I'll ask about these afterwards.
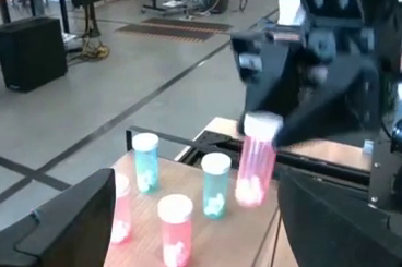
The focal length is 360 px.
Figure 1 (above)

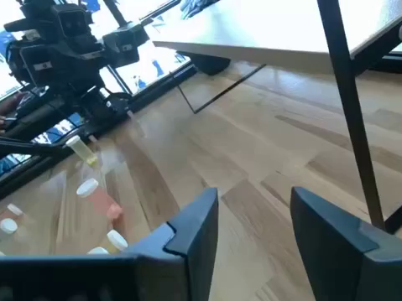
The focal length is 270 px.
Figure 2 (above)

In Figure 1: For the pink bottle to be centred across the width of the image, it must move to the left.
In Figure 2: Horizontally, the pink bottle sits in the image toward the left.
